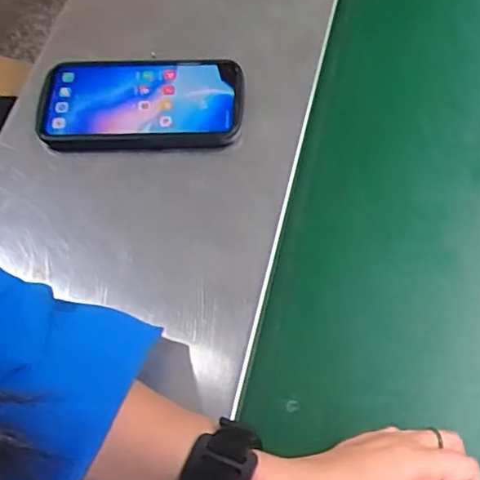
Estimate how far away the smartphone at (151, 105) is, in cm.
49.5
